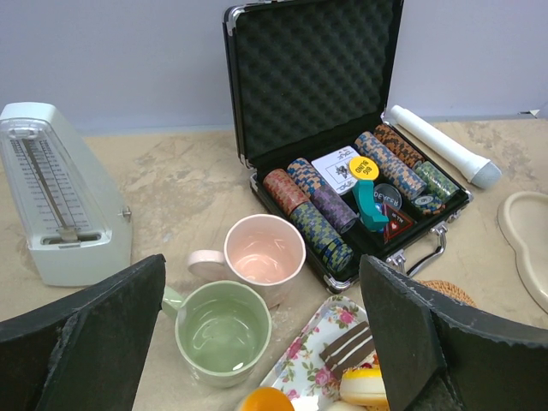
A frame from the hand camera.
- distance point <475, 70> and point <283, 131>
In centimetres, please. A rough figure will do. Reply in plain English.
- Measured in 3D, the distance from point <475, 70> to point <283, 131> is 45cm.
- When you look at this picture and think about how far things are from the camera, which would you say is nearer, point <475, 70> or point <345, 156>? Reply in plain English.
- In the comparison between point <475, 70> and point <345, 156>, the closer to the camera is point <345, 156>.
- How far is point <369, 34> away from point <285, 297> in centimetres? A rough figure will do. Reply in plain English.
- Measured point to point, point <369, 34> and point <285, 297> are 41cm apart.
